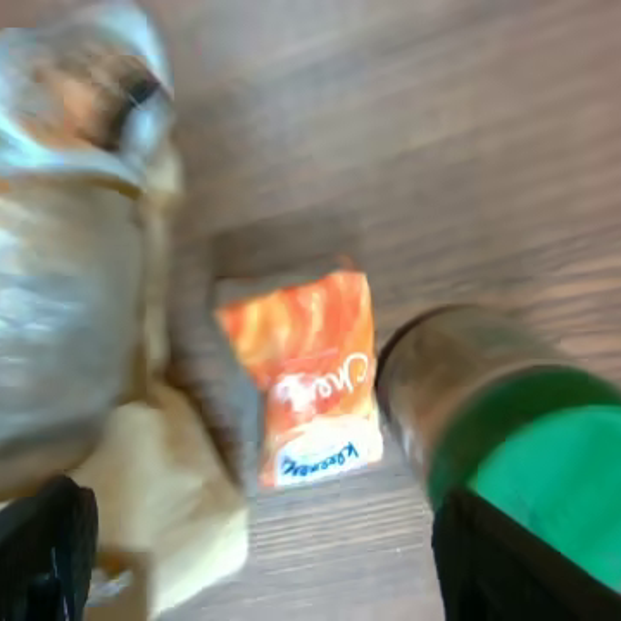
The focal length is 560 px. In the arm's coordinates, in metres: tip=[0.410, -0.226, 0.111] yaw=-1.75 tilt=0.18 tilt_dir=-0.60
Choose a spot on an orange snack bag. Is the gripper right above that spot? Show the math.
Orange snack bag: at (297, 328)
Where the gripper would land: (235, 335)
Error right in the picture: about 0.021 m
Error up in the picture: about 0.003 m
Picture right, in the arm's axes = (cos(yaw), sin(yaw)) = (cos(-1.75), sin(-1.75)) = (-0.178, -0.984)
Picture up, in the arm's axes = (-sin(yaw), cos(yaw)) = (0.984, -0.178)
Move = error right * picture right + error up * picture up = 0.021 * (-0.178, -0.984) + 0.003 * (0.984, -0.178) = (-0.001, -0.021) m
Goal = tip + move = (0.410, -0.226) + (-0.001, -0.021) = (0.409, -0.247) m
Distance to move = sqrt((-0.001)^2 + (-0.021)^2) = 0.021 m
Lined up (within 0.02 m)? 0.021 >= 0.02, so no
